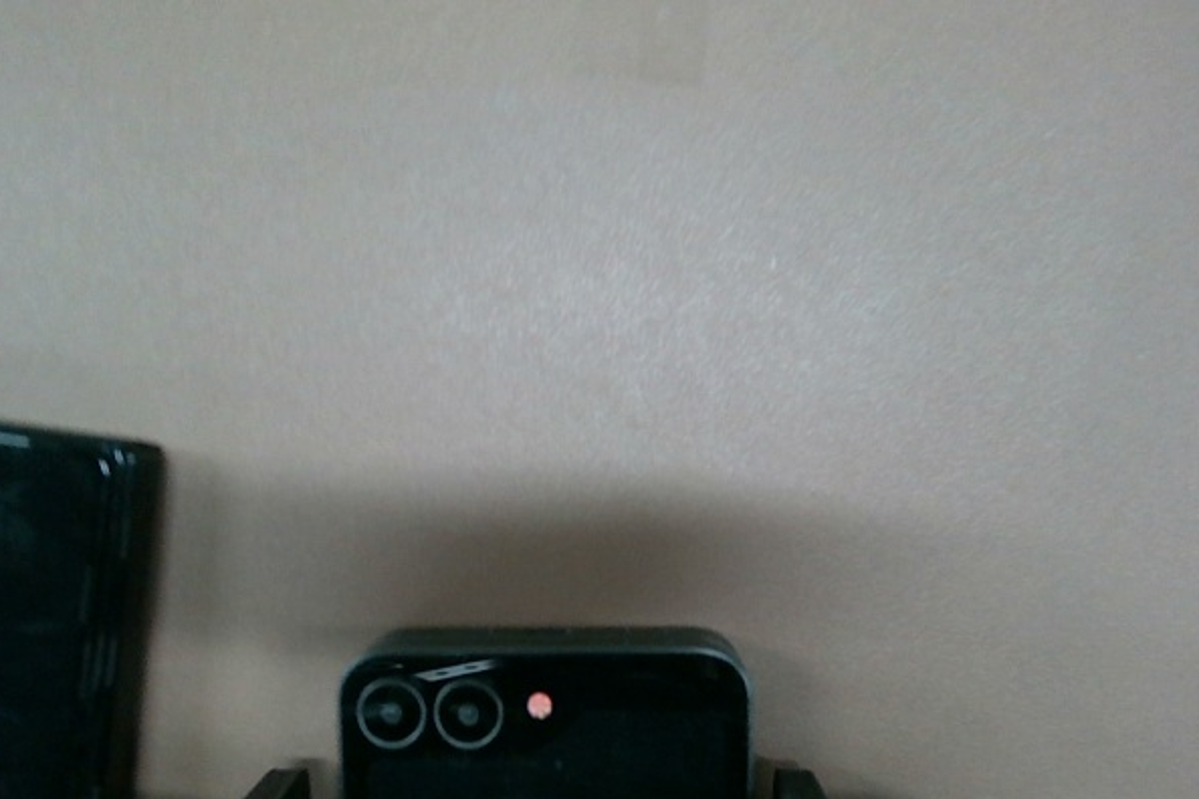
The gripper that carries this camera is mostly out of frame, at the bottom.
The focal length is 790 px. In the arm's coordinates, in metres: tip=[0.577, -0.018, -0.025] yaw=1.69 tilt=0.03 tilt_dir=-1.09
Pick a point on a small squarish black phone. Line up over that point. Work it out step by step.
Small squarish black phone: pixel (546, 797)
Going straight down, the gripper lands at: (542, 788)
Offset right in the picture ~ 0.005 m
Offset up in the picture ~ 0.014 m
Picture right, in the arm's axes = (cos(yaw), sin(yaw)) = (cos(1.69), sin(1.69)) = (-0.119, 0.993)
Picture up, in the arm's axes = (-sin(yaw), cos(yaw)) = (-0.993, -0.119)
Move = offset right * picture right + offset up * picture up = 0.005 * (-0.119, 0.993) + 0.014 * (-0.993, -0.119) = (-0.014, 0.003) m
Target = tip + move = (0.577, -0.018) + (-0.014, 0.003) = (0.563, -0.015) m
Length of the move = sqrt((-0.014)**2 + 0.003**2) = 0.014 m
Lined up before moving (within 0.02 m)? 0.014 < 0.02, so yes
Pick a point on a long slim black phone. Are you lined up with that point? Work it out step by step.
Long slim black phone: pixel (29, 668)
Going straight down, the gripper lands at: (542, 788)
Offset right in the picture ~ -0.088 m
Offset up in the picture ~ 0.035 m
Picture right, in the arm's axes = (cos(yaw), sin(yaw)) = (cos(1.69), sin(1.69)) = (-0.119, 0.993)
Picture up, in the arm's axes = (-sin(yaw), cos(yaw)) = (-0.993, -0.119)
Move = offset right * picture right + offset up * picture up = -0.088 * (-0.119, 0.993) + 0.035 * (-0.993, -0.119) = (-0.024, -0.092) m
Target = tip + move = (0.577, -0.018) + (-0.024, -0.092) = (0.553, -0.110) m
Length of the move = sqrt((-0.024)**2 + (-0.092)**2) = 0.095 m
Lined up (within 0.02 m)? 0.095 >= 0.02, so no
